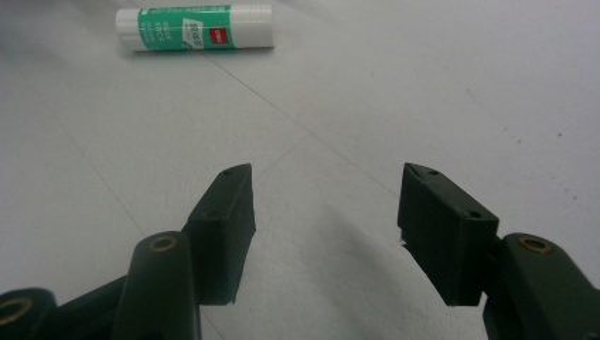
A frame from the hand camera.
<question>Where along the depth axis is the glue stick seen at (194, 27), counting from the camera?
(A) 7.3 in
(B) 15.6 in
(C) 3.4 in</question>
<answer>A</answer>
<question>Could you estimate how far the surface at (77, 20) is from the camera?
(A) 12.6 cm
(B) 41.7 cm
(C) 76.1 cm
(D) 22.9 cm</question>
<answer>D</answer>
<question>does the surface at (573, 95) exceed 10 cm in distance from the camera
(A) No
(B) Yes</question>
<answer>B</answer>
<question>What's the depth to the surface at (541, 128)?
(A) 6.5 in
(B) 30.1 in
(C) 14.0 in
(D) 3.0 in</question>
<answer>A</answer>
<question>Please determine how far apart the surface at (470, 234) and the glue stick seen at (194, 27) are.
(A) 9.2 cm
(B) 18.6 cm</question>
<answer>B</answer>
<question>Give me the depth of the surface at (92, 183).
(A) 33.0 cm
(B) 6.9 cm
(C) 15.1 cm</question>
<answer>C</answer>
